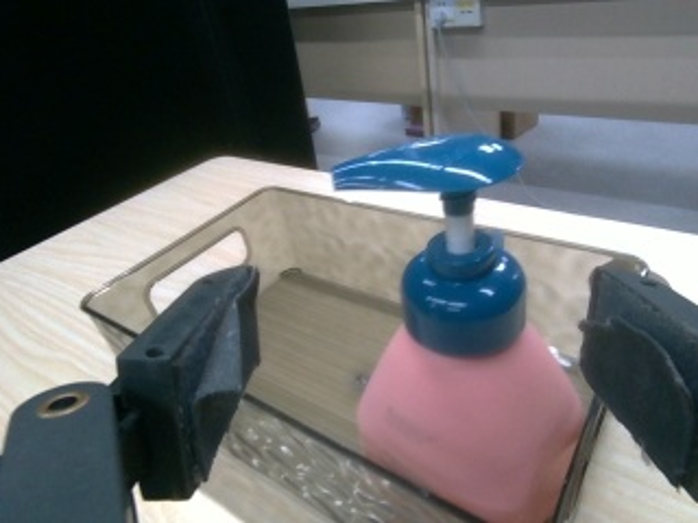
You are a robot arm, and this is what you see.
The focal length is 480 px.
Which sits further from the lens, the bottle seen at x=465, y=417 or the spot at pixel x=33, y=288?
the spot at pixel x=33, y=288
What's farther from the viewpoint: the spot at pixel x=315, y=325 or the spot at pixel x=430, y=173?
the spot at pixel x=315, y=325
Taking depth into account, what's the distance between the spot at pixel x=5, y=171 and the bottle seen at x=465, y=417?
about 103.5 cm
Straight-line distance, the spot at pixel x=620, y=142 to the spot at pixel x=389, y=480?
about 224.6 cm
